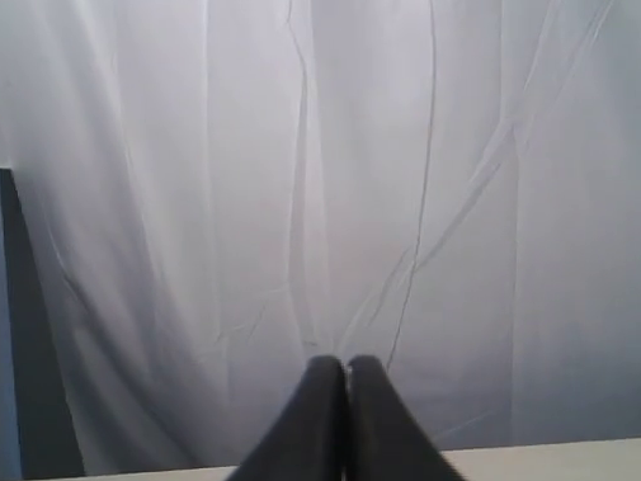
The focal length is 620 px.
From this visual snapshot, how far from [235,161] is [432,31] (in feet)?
0.963

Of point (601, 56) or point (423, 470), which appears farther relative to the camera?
point (601, 56)

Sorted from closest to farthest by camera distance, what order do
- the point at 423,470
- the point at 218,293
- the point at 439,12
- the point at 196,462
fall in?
the point at 423,470 < the point at 439,12 < the point at 218,293 < the point at 196,462

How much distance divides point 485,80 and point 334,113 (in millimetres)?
194

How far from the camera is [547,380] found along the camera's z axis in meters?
0.878

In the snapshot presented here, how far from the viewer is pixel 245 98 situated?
78.3cm

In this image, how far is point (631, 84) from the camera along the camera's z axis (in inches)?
30.92

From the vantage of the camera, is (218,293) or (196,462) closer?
(218,293)

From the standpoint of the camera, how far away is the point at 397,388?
87.6cm

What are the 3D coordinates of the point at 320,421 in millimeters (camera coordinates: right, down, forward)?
(0, 26, 91)

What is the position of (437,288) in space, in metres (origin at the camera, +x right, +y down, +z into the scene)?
(0.158, 0.065, 0.843)

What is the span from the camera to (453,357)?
86.6 centimetres

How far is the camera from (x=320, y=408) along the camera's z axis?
0.094m

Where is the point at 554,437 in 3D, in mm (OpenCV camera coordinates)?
(336, 283, 898)

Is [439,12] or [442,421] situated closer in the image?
[439,12]

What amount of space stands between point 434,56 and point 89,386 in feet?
2.188

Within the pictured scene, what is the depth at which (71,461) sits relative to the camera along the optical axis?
97.9cm

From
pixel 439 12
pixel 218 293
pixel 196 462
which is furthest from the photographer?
pixel 196 462

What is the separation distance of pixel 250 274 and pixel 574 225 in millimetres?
437

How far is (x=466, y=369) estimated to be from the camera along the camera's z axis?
87.1 cm

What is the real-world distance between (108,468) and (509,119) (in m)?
0.779

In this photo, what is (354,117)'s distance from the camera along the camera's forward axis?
30.96 inches

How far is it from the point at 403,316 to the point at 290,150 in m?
0.272
